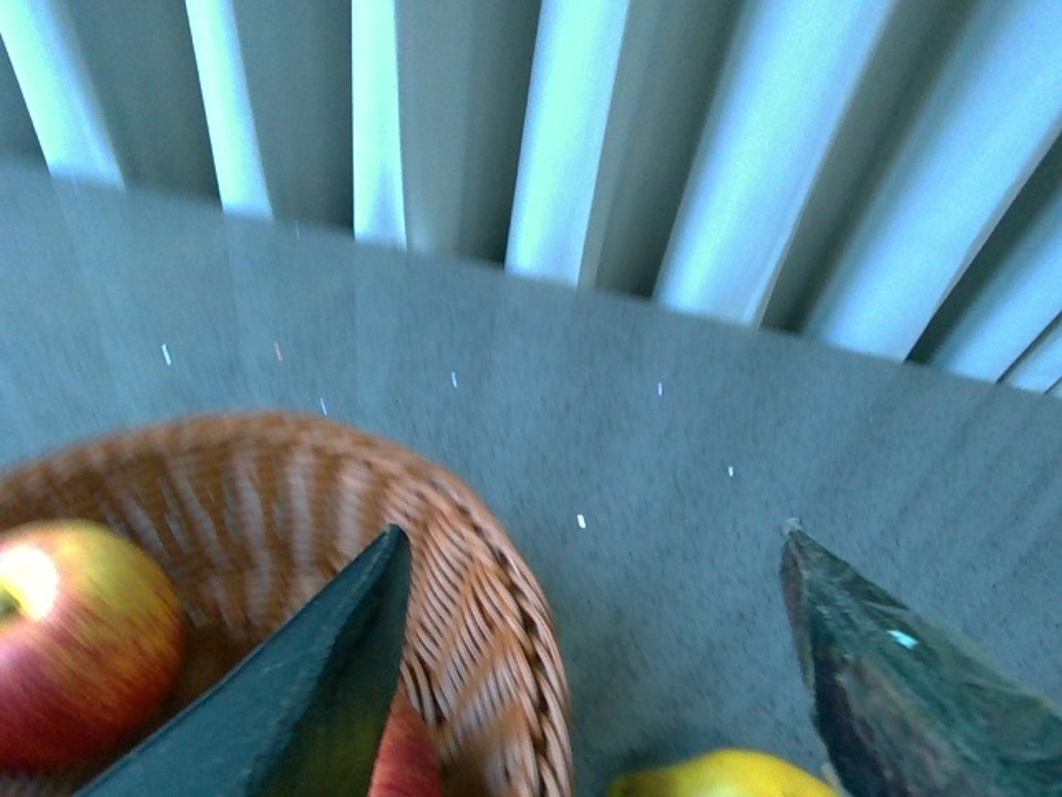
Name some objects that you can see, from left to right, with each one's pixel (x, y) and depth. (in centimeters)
1. red apple: [92, 628]; 18.9 cm
2. brown wicker basket: [249, 517]; 28.1 cm
3. red apple: [407, 764]; 17.7 cm

